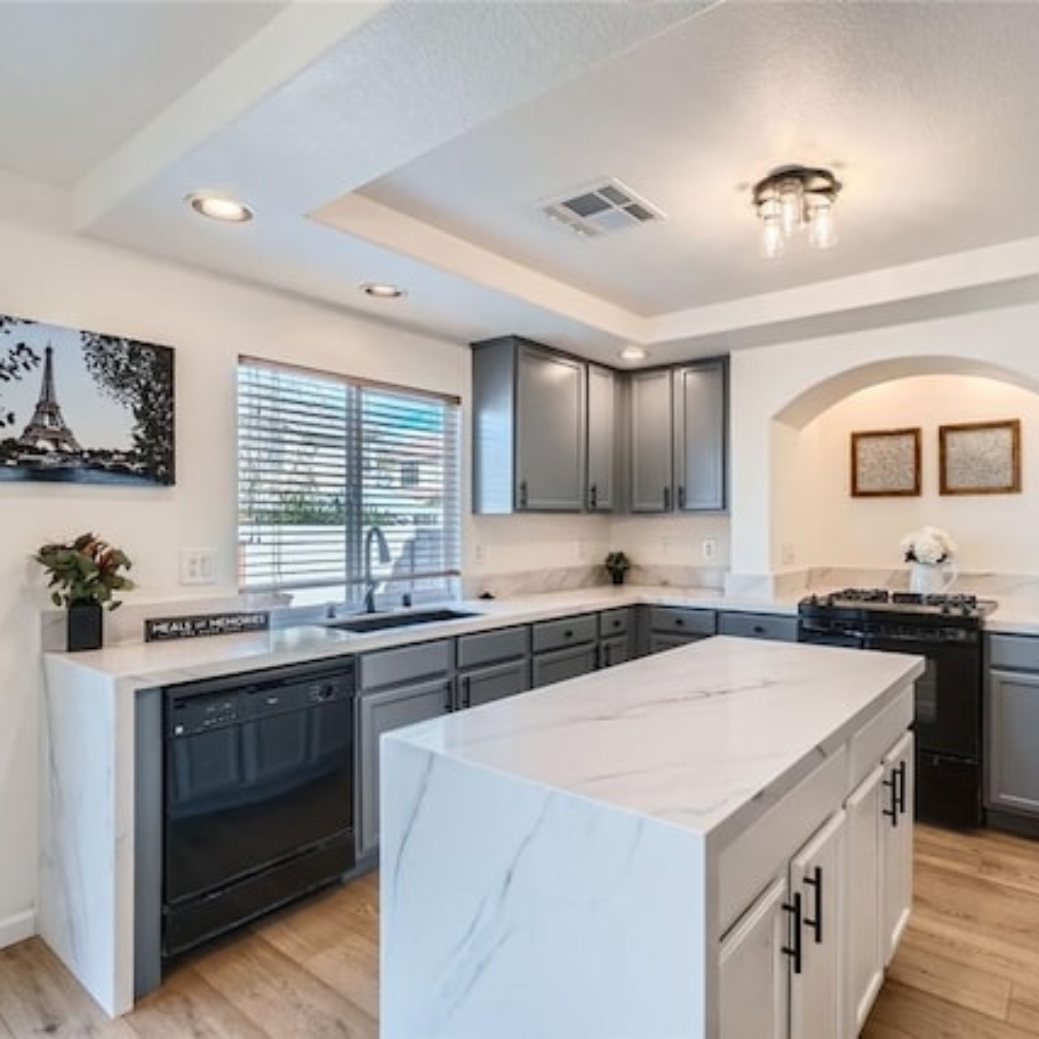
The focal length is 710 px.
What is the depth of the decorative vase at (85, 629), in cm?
234.2
